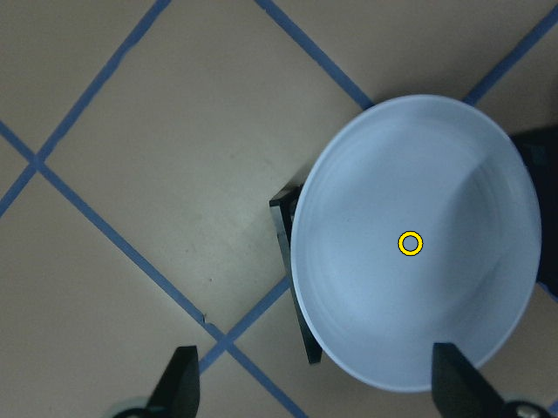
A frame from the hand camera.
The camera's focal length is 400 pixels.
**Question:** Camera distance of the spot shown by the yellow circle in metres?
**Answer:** 0.308 m.

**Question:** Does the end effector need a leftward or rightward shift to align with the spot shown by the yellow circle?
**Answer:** Right.

